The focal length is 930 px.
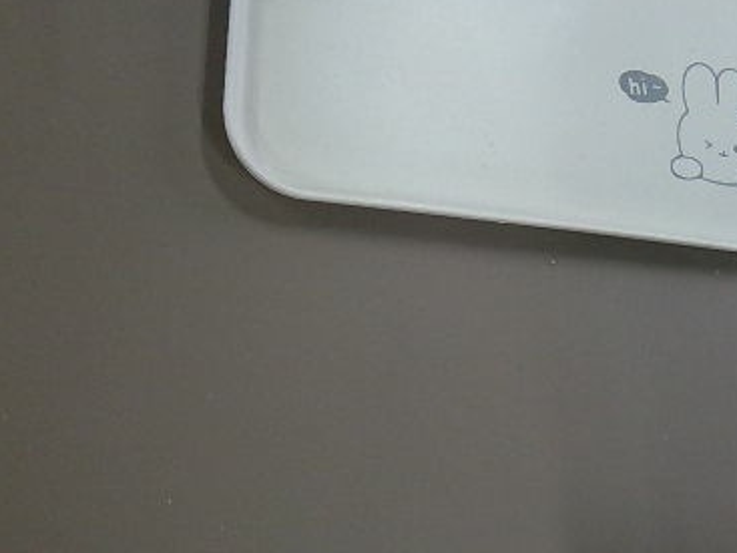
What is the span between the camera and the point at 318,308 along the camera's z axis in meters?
0.38

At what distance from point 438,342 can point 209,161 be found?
119 mm

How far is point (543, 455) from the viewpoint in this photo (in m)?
0.40

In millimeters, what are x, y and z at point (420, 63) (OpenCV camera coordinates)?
(23, -94, 409)

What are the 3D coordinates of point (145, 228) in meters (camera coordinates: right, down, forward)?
(-0.084, -0.018, 0.359)

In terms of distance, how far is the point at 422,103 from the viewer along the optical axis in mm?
405

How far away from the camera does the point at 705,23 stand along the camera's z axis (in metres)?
0.47

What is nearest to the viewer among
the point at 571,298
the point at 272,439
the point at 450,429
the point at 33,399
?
the point at 33,399

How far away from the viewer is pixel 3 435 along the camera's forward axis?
13.06 inches

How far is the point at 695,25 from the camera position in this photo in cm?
46.4

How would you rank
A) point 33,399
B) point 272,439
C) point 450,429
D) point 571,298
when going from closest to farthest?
point 33,399
point 272,439
point 450,429
point 571,298

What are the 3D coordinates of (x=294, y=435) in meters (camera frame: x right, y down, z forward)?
(-0.029, 0.062, 0.365)

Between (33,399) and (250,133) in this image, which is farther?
(250,133)

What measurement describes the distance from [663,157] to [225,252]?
21.8cm

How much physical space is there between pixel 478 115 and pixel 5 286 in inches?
8.14

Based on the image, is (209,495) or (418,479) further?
(418,479)

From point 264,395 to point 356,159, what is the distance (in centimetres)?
10.4

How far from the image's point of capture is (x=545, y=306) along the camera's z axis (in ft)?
1.35

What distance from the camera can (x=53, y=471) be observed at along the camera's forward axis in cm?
33.5

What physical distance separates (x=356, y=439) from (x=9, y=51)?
0.20m

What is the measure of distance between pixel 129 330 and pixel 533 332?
17.0cm

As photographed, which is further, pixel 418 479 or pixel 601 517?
pixel 601 517

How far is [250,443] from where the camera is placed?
1.176 ft
